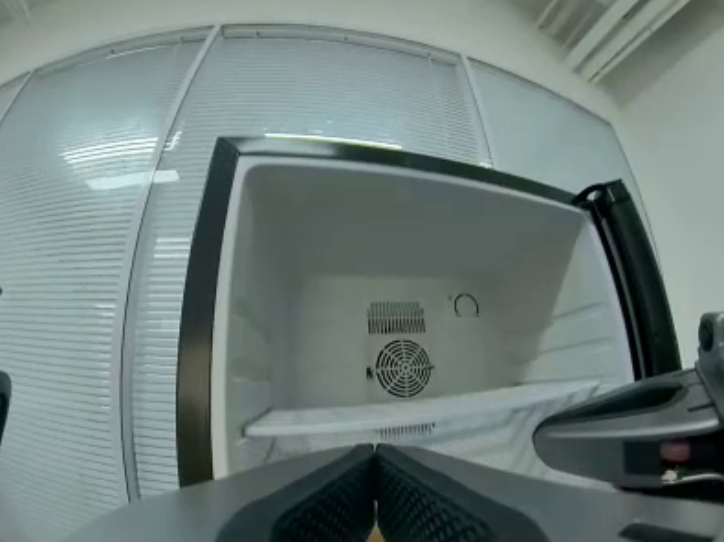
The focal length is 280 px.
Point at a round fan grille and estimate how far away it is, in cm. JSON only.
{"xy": [400, 367], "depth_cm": 38.5}
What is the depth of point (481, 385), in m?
0.407
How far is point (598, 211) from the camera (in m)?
0.261
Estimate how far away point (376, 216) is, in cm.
26.2
